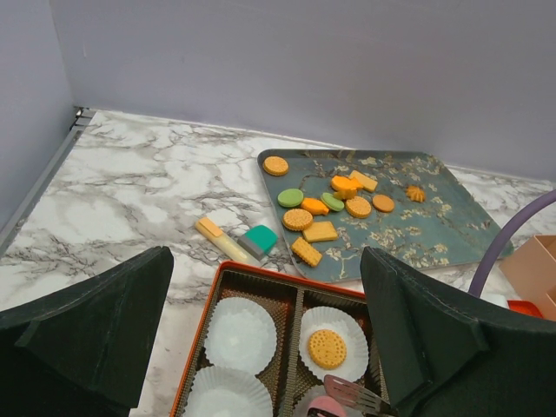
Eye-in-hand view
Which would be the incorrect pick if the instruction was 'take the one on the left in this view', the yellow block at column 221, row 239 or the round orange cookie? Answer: the round orange cookie
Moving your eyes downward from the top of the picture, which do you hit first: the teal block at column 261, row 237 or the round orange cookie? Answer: the teal block
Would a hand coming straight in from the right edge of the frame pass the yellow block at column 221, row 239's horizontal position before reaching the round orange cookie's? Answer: no
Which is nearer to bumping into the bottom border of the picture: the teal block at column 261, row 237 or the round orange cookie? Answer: the round orange cookie
